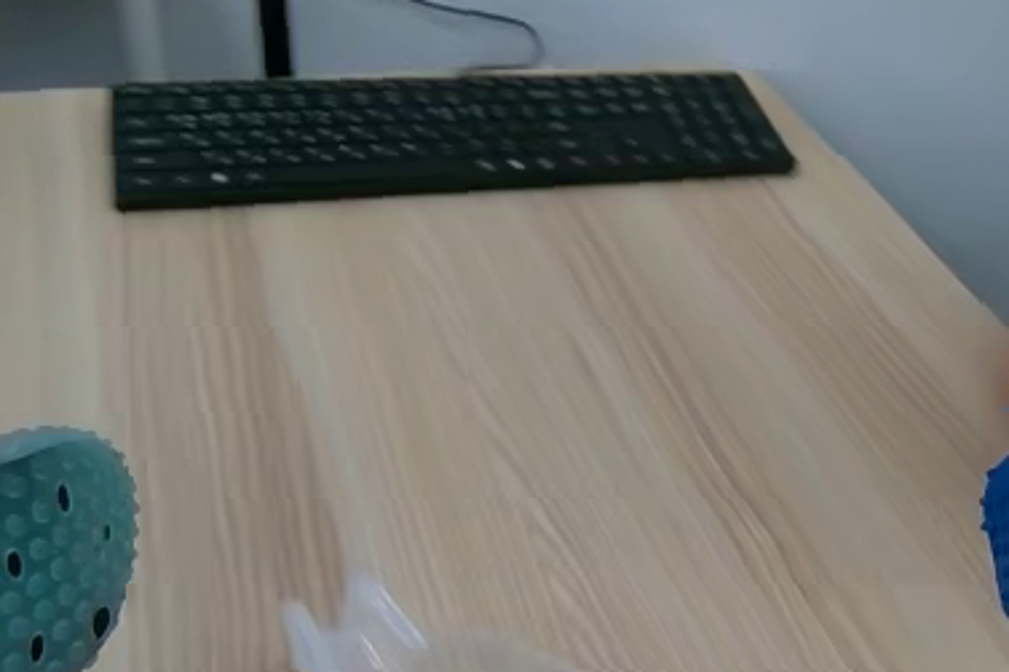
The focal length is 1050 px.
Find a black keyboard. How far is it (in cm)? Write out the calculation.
Pixel: (450, 132)
Opposite edges: (113, 148), (771, 128)
Apparent size = sqrt((771 - 113)^2 + (148 - 128)^2) = 658 px
Physical size ≈ 40.8 cm
Distance from the camera = focal length * physical size / apparent size = 1050 * 40.8 / 658 = 65.1 cm
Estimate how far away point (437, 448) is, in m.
0.473
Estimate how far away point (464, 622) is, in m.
0.408
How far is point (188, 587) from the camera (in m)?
0.400
